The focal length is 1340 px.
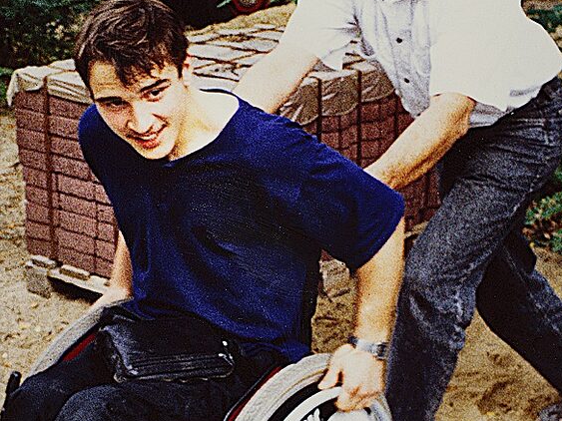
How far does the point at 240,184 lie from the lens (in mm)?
2840

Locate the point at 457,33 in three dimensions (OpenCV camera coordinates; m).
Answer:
(0.47, -0.47, 3.64)

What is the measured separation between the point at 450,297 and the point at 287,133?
110 cm

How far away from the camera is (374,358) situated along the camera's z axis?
2919 millimetres

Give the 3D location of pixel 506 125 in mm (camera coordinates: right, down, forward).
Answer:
(637, -244, 3910)

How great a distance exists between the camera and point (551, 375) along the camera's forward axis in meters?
4.44

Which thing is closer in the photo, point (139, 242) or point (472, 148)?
point (139, 242)

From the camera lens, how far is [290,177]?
9.22 feet

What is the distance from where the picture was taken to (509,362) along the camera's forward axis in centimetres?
507

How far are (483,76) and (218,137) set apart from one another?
1011mm

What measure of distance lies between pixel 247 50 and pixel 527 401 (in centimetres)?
186

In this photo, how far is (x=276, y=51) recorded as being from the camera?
3.77 m

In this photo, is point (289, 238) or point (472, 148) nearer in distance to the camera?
point (289, 238)

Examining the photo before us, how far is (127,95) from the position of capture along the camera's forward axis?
272 cm

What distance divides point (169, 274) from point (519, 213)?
54.8 inches

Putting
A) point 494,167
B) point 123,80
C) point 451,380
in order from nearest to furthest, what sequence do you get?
point 123,80 < point 494,167 < point 451,380

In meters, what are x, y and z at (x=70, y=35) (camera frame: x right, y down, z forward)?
(-1.69, -1.41, 10.66)

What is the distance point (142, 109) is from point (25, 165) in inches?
115

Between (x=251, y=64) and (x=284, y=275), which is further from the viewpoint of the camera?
(x=251, y=64)

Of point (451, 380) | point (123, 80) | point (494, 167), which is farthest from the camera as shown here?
point (451, 380)

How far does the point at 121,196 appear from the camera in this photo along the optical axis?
298 cm

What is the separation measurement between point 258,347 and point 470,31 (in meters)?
1.20

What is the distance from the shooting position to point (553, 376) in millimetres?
4443
